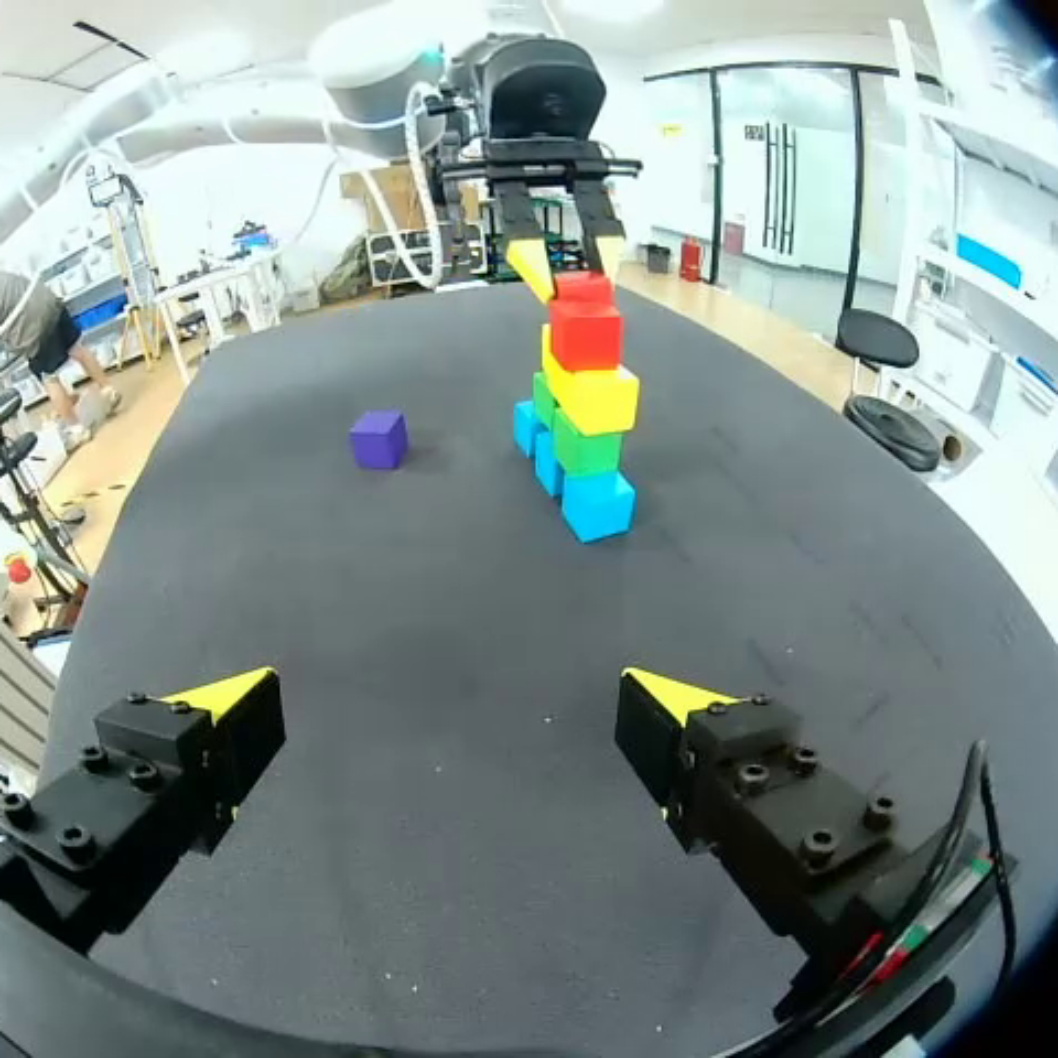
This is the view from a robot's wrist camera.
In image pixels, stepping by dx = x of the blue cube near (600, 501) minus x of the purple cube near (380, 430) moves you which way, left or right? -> right
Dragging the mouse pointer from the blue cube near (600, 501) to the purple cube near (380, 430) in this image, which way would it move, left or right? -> left
